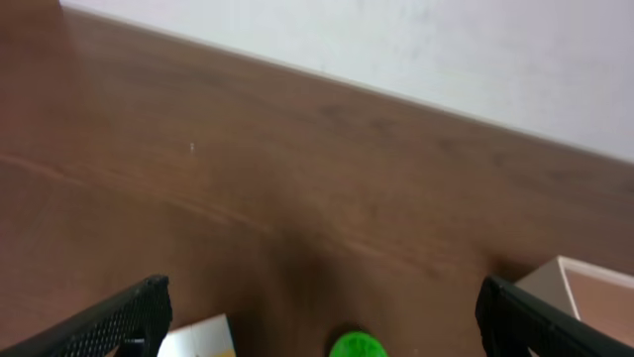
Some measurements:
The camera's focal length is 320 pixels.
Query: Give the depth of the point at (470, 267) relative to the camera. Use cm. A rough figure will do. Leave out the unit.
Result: 38
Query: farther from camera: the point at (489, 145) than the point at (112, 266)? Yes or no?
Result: Yes.
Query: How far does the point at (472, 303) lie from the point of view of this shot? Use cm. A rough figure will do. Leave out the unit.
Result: 35
